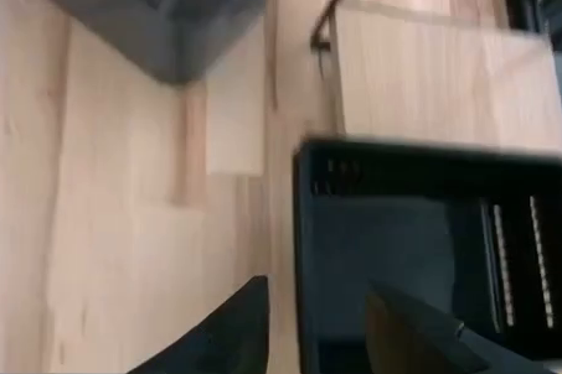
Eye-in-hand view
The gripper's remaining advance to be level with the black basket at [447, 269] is 16.8cm.
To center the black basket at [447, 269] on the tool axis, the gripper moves 11.0cm to the right and 8.1cm down.
